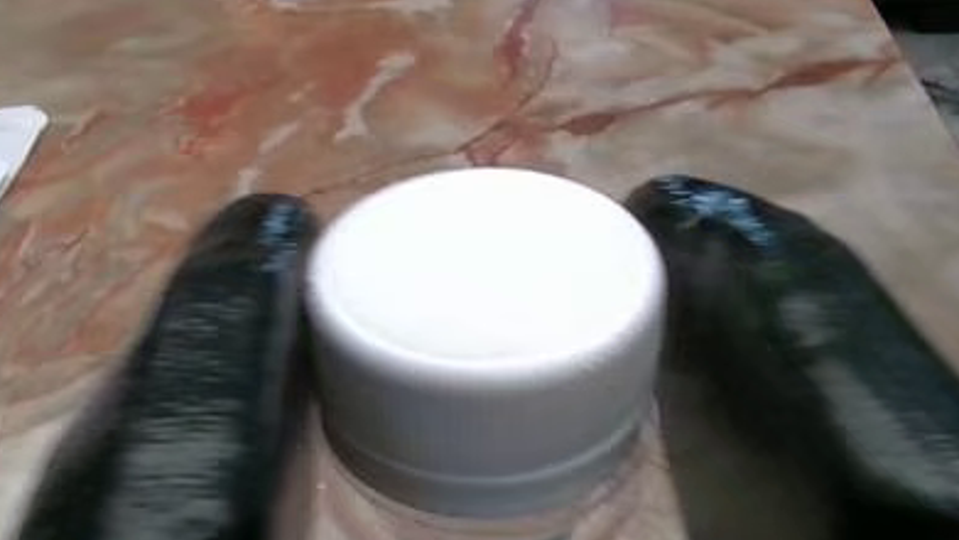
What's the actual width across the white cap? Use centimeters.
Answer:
around 2.6cm
